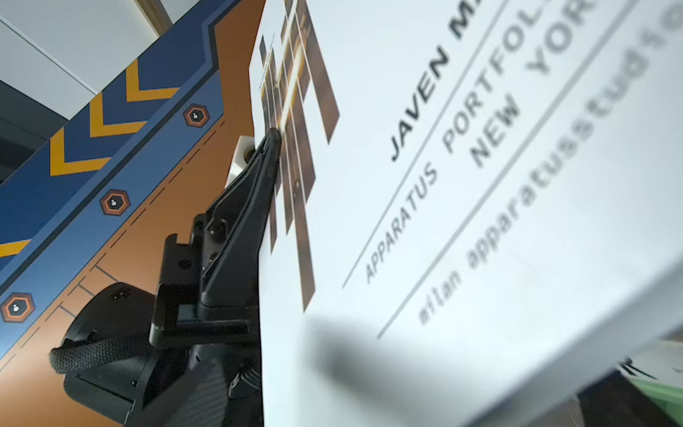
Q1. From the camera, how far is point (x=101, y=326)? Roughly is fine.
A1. 266mm

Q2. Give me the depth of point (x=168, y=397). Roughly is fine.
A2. 90mm

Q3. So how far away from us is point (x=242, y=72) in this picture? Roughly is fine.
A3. 768mm

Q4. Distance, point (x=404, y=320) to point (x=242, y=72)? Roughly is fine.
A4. 785mm

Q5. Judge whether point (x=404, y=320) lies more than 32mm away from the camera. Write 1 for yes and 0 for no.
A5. 1

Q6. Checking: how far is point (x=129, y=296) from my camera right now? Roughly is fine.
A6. 283mm

